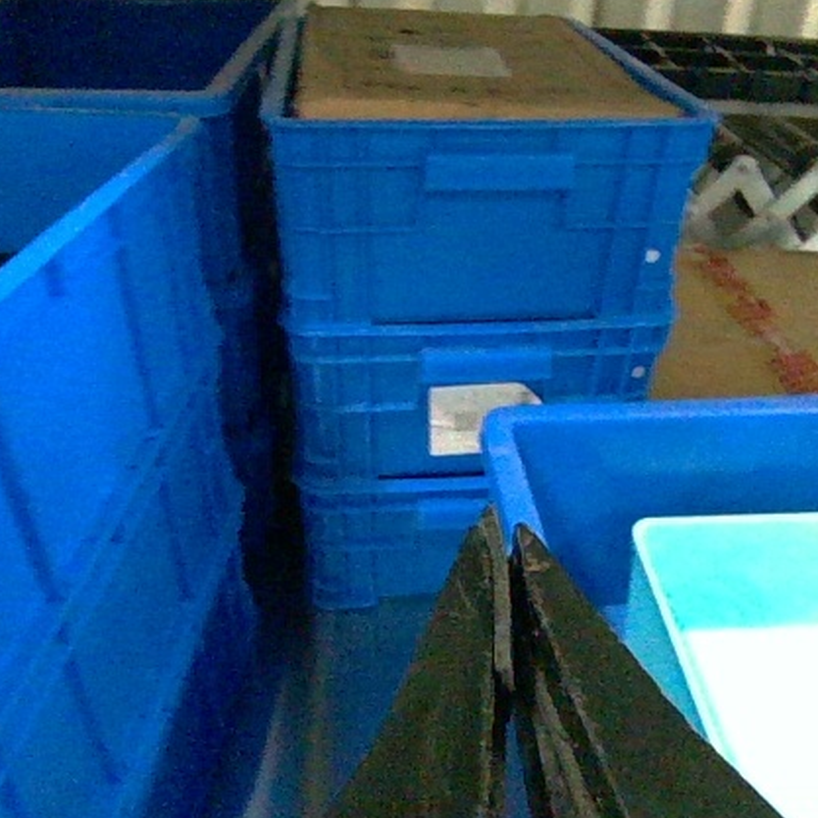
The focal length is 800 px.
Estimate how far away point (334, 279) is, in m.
0.585
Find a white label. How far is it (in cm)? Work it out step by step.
Location: (412, 57)
Opposite edges: (392, 58), (504, 63)
Size in the image = √((504 - 392)² + (63 - 58)²) = 112 px
Physical size ≈ 9.9 cm
Distance = focal length × physical size / size in the image = 800 × 9.9 / 112 = 70.7 cm
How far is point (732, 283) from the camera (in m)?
0.989
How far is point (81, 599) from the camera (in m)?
0.394
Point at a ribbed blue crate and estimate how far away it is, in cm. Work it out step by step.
Location: (412, 222)
Opposite edges: (275, 173), (693, 173)
Size in the image = 693 - 275 = 418 px
Physical size ≈ 29.9 cm
Distance = focal length × physical size / size in the image = 800 × 29.9 / 418 = 57.2 cm
